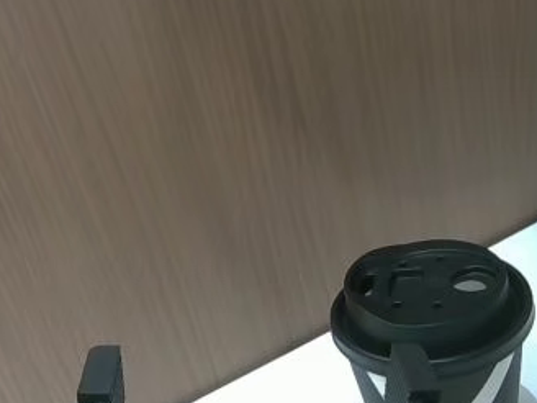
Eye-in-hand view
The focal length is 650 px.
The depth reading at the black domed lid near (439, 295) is 28 cm.
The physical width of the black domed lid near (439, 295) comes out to 8 cm.
